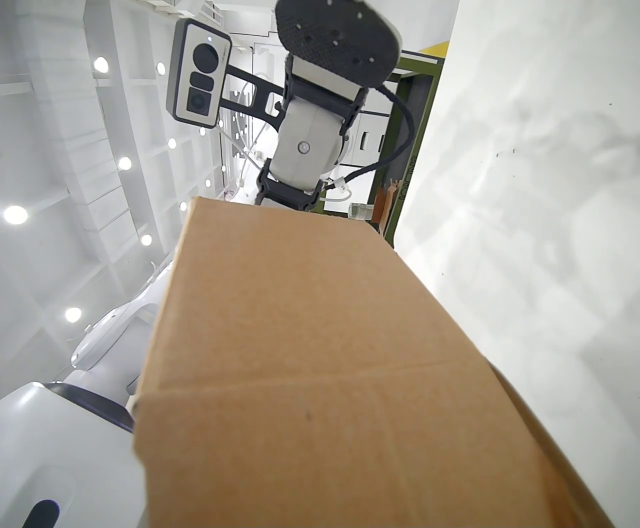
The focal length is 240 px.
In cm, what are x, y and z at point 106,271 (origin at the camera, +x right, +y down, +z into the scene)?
(-353.3, 33.5, 391.8)

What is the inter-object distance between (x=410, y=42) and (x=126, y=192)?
490.3cm

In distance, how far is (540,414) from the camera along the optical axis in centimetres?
19.5

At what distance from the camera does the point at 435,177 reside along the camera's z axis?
39.7 cm

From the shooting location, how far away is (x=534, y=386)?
20.5 cm

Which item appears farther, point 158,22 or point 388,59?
point 158,22

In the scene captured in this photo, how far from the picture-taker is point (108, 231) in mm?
3886

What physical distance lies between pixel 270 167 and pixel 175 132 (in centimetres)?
600.5

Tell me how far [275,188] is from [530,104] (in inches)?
10.59

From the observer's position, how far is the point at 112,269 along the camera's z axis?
12.959 ft

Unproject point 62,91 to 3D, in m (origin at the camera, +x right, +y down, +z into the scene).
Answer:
(-3.515, -2.257, 2.967)

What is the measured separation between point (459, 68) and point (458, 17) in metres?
0.085

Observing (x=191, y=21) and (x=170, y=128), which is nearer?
(x=191, y=21)

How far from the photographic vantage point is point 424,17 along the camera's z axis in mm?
1474

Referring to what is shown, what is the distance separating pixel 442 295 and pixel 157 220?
549.2 cm

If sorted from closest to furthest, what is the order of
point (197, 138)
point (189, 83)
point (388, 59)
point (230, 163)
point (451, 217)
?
point (388, 59)
point (189, 83)
point (451, 217)
point (197, 138)
point (230, 163)

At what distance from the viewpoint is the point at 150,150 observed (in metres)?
4.365

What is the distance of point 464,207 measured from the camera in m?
0.321

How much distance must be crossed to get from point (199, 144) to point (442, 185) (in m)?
6.507

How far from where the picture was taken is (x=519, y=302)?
23.0 cm

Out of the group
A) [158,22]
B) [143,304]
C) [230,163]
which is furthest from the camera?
[230,163]

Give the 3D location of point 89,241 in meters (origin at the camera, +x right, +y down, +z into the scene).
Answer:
(-3.670, -0.170, 3.726)

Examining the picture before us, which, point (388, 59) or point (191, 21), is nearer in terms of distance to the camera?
point (388, 59)
